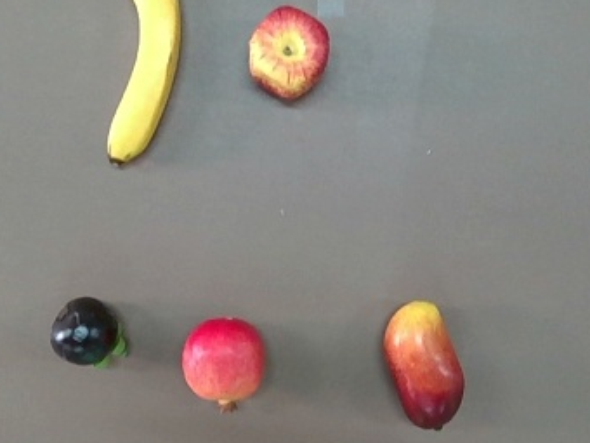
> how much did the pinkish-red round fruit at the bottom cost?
Can't tell from a photo.
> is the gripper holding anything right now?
No, nothing visible in its grip.
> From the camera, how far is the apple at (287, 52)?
about 58.9 centimeters
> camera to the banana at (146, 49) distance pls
about 58.8 centimeters
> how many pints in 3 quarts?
6 pints
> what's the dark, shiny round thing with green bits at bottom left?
It looks like a small, round eggplant with a green cap.
